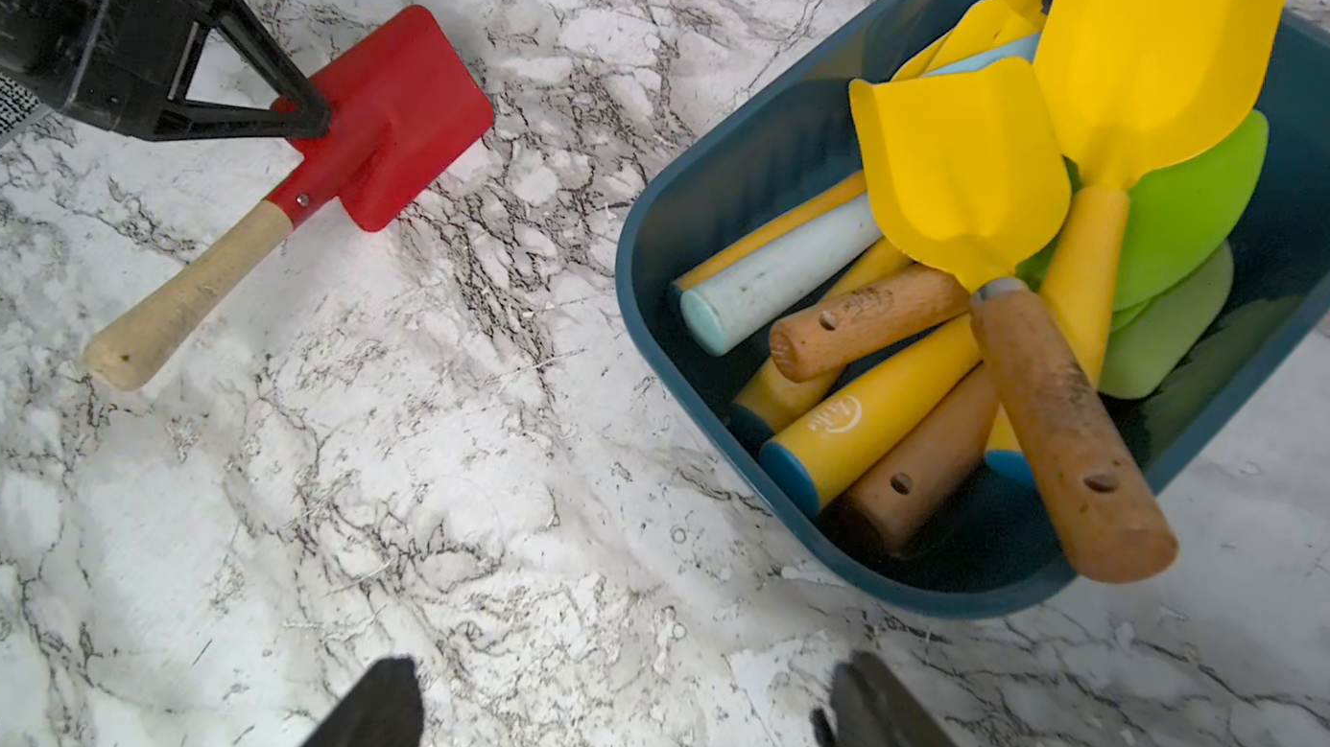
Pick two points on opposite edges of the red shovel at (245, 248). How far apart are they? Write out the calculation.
Physical size ≈ 19.4 cm
Opposite edges: (106, 381), (454, 51)
Size in pixels = √((454 - 106)² + (381 - 51)²) = 480 px
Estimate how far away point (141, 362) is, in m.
0.233
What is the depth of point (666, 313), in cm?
23.9
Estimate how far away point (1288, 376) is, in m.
0.240
